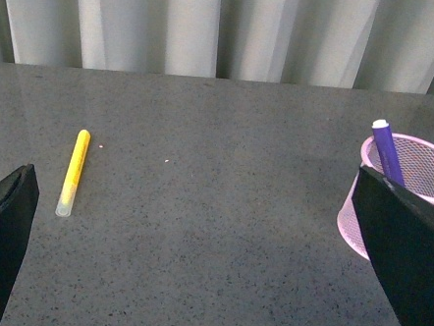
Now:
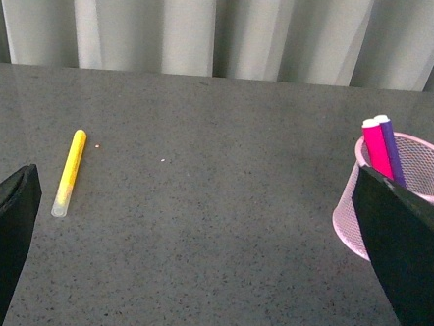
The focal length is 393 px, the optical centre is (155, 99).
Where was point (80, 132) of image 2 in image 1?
[83, 132]
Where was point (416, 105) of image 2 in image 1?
[420, 107]
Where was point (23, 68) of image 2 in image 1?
[26, 68]
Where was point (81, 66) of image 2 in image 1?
[85, 66]
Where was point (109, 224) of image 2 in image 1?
[113, 224]
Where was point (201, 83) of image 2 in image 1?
[205, 85]
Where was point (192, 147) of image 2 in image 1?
[196, 148]
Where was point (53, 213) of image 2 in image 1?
[57, 213]
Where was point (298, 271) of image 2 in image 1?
[302, 273]
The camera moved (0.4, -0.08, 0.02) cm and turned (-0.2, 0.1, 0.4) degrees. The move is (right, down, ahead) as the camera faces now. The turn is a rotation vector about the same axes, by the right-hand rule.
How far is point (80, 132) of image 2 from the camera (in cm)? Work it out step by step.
In image 1: (83, 132)
Lens distortion: small
Corrected for the turn = (83, 132) rotated by (0.2, -0.1, -0.4) degrees = (83, 131)
Shift in x = 83 − 80 = 3 px, too small to triangulate
Estimated depth ≈ 50.7 cm
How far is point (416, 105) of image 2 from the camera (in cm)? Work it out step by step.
In image 1: (420, 107)
Lens distortion: small
Corrected for the turn = (420, 107) rotated by (0.2, -0.1, -0.4) degrees = (419, 104)
Shift in x = 419 − 416 = 3 px, too small to triangulate
Estimated depth ≈ 63.1 cm
